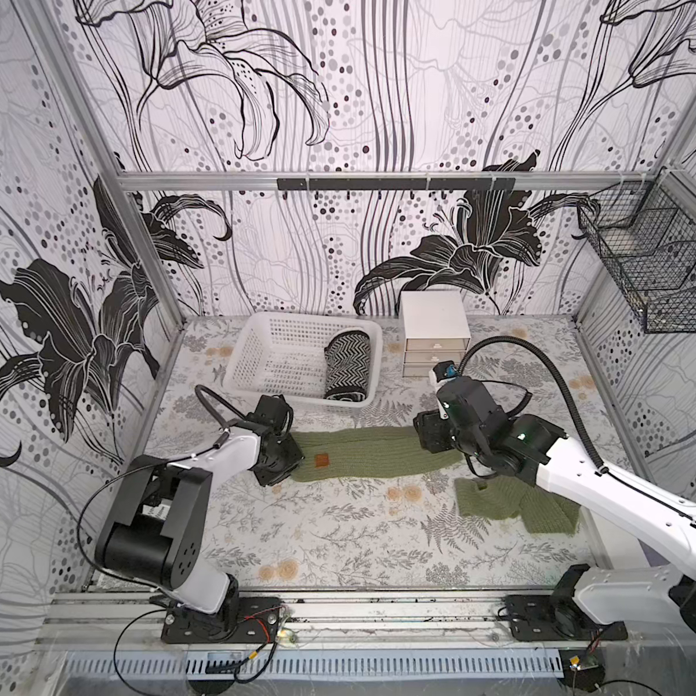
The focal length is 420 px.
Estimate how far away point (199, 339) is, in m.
1.19
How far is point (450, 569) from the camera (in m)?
0.81
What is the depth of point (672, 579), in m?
0.50
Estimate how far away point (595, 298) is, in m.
1.18
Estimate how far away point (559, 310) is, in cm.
125.5
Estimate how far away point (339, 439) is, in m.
0.99
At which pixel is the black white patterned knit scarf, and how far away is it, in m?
(348, 352), 1.029 m
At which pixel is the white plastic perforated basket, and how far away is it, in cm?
(272, 357), 113.3 cm
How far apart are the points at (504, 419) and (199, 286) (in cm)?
92.1
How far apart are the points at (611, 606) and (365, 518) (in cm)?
44.2
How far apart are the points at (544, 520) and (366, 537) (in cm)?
35.1
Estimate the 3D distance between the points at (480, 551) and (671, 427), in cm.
50.8
